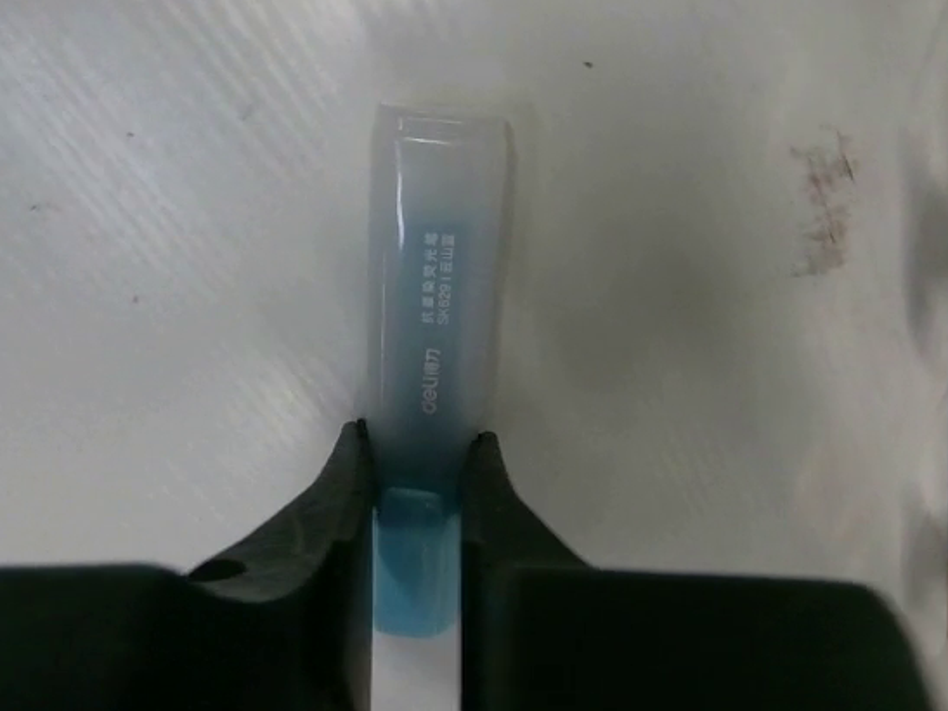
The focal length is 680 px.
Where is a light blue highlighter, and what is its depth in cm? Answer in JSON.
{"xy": [439, 162], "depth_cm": 11.8}
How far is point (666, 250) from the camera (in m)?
0.13
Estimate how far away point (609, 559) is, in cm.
7.8
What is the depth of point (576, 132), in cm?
12.2
